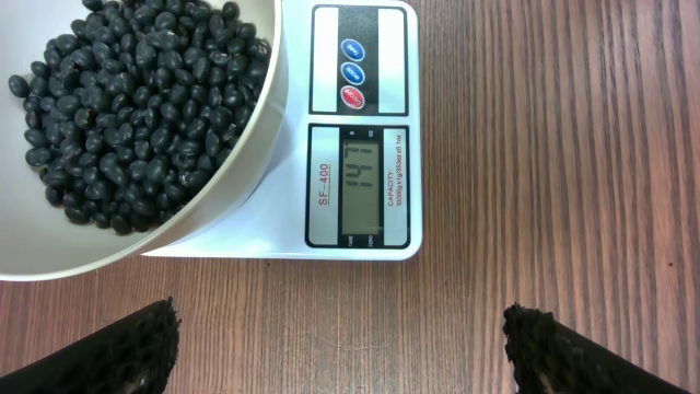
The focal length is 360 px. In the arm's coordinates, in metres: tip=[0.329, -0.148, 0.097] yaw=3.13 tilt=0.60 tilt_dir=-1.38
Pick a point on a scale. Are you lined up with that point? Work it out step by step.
Scale: pixel (331, 208)
Spot straight below the gripper: (374, 283)
Error right in the picture: about -0.021 m
Error up in the picture: about 0.041 m
Picture right, in the arm's axes = (cos(yaw), sin(yaw)) = (cos(3.13), sin(3.13)) = (-1.000, 0.012)
Picture up, in the arm's axes = (-sin(yaw), cos(yaw)) = (-0.012, -1.000)
Move = error right * picture right + error up * picture up = -0.021 * (-1.000, 0.012) + 0.041 * (-0.012, -1.000) = (0.021, -0.041) m
Goal = tip + move = (0.329, -0.148) + (0.021, -0.041) = (0.350, -0.189) m
Length of the move = sqrt(0.021^2 + (-0.041)^2) = 0.046 m
Lined up (within 0.02 m)? 0.046 >= 0.02, so no
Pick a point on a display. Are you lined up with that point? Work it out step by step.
Display: pixel (361, 151)
Spot straight below the gripper: (374, 283)
Error right in the picture: about -0.007 m
Error up in the picture: about 0.073 m
Picture right, in the arm's axes = (cos(yaw), sin(yaw)) = (cos(3.13), sin(3.13)) = (-1.000, 0.012)
Picture up, in the arm's axes = (-sin(yaw), cos(yaw)) = (-0.012, -1.000)
Move = error right * picture right + error up * picture up = -0.007 * (-1.000, 0.012) + 0.073 * (-0.012, -1.000) = (0.006, -0.073) m
Goal = tip + move = (0.329, -0.148) + (0.006, -0.073) = (0.335, -0.221) m
Length of the move = sqrt(0.006^2 + (-0.073)^2) = 0.073 m
Lined up (within 0.02 m)? 0.073 >= 0.02, so no
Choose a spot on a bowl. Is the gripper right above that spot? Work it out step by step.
Bowl: pixel (51, 250)
Spot straight below the gripper: (374, 283)
Error right in the picture: about -0.127 m
Error up in the picture: about 0.018 m
Picture right, in the arm's axes = (cos(yaw), sin(yaw)) = (cos(3.13), sin(3.13)) = (-1.000, 0.012)
Picture up, in the arm's axes = (-sin(yaw), cos(yaw)) = (-0.012, -1.000)
Move = error right * picture right + error up * picture up = -0.127 * (-1.000, 0.012) + 0.018 * (-0.012, -1.000) = (0.127, -0.020) m
Goal = tip + move = (0.329, -0.148) + (0.127, -0.020) = (0.456, -0.168) m
Length of the move = sqrt(0.127^2 + (-0.020)^2) = 0.129 m
Lined up (within 0.02 m)? 0.129 >= 0.02, so no
